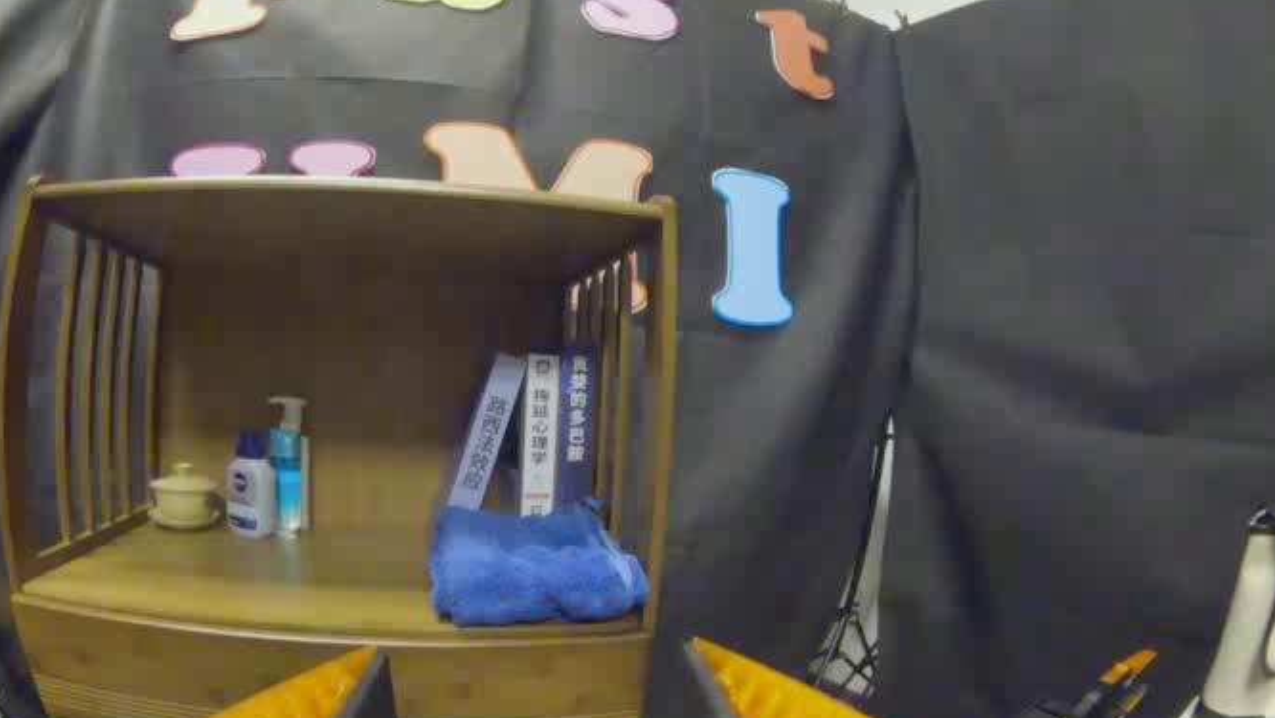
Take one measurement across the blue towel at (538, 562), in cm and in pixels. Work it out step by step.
Actual size ≈ 16.4 cm
Opposite edges: (429, 566), (636, 560)
Size in the image = sqrt((636 - 429)^2 + (566 - 560)^2) = 207 px
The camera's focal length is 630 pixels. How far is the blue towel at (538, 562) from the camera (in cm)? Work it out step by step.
Depth = focal length * actual size / size in the image = 630 * 16.4 / 207 = 49.9 cm
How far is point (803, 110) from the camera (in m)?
0.99
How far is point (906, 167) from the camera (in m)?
1.03
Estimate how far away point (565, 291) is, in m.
0.82
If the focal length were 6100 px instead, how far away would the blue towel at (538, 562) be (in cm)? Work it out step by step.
Depth = focal length * actual size / size in the image = 6100 * 16.4 / 207 = 483.3 cm
